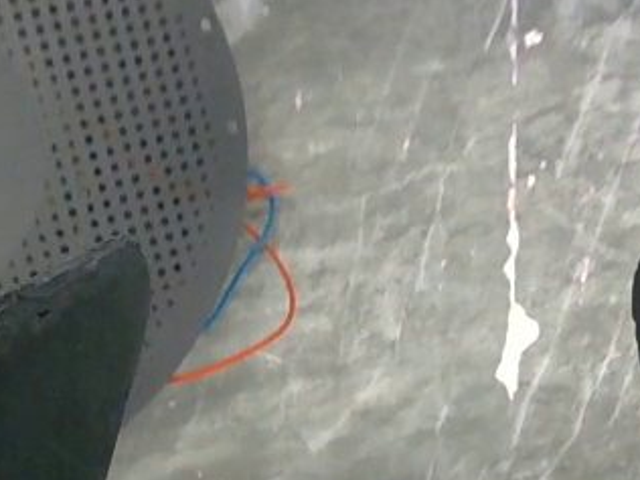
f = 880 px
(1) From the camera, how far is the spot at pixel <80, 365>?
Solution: 12.6 cm
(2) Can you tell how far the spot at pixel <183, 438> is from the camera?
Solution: 33.6 cm
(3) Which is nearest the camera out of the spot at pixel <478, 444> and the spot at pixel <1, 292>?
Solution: the spot at pixel <1, 292>
